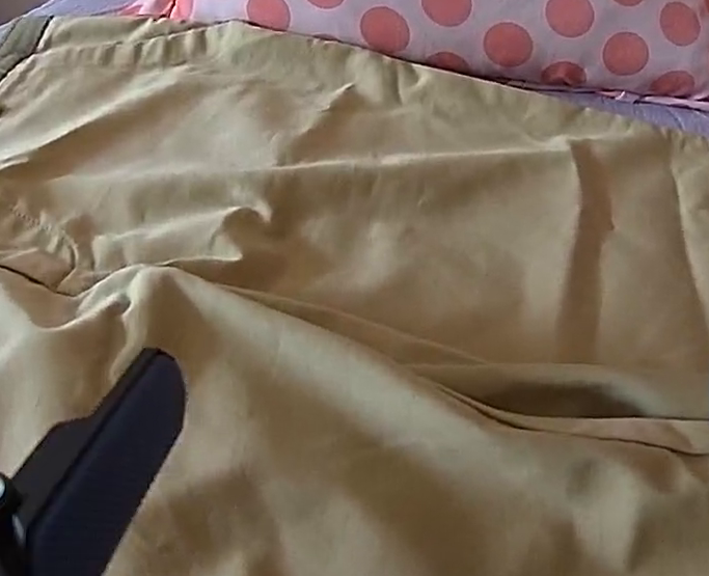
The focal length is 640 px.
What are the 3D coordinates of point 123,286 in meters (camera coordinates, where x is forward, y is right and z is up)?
(0.191, -0.073, -0.002)

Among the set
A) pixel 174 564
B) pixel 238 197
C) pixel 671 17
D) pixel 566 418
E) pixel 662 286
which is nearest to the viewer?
pixel 174 564

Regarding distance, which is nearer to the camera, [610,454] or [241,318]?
[610,454]

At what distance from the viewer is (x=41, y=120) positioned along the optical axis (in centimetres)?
30.9

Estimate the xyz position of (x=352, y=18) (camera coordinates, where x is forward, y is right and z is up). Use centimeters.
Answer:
(34.5, -0.4, 15.4)

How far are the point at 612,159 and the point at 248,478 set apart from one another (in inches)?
9.61

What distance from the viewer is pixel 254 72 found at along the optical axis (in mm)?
346

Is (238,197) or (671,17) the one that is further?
(671,17)

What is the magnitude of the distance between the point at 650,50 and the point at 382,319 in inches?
9.63

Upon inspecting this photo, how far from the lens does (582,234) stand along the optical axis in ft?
0.851

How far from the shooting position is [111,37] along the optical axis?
1.192 ft

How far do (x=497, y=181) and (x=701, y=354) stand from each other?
4.78 inches

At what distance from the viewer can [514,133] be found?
12.44 inches

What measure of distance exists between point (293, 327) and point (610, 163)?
0.660 feet

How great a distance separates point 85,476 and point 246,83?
294 millimetres

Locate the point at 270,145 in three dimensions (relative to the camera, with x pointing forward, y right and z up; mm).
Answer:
(295, -41, 66)

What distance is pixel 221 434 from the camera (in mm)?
162

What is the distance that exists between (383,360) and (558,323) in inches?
3.30

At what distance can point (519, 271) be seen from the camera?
0.245m

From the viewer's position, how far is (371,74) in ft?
1.131

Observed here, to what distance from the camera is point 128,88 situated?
0.331m

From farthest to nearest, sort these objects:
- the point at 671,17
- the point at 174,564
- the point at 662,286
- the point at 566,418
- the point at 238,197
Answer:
the point at 671,17
the point at 238,197
the point at 662,286
the point at 566,418
the point at 174,564

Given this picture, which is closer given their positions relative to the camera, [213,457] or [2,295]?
[213,457]
